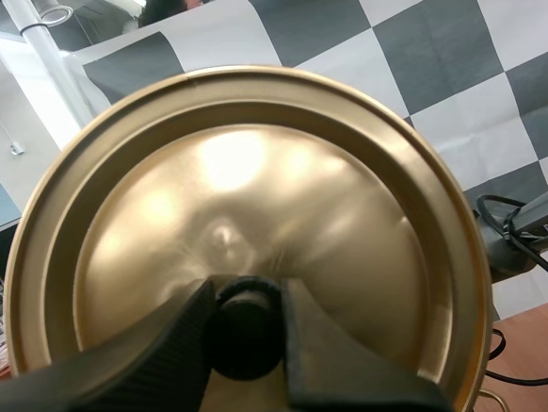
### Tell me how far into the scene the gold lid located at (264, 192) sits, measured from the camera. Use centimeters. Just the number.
14.6

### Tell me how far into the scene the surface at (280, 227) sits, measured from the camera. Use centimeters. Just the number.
14.5

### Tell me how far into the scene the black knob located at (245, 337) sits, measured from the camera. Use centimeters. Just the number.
11.1

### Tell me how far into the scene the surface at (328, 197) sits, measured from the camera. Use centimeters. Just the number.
14.6

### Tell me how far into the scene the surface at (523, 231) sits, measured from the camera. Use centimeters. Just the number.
32.9

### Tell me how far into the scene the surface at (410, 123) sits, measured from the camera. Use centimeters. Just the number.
60.3

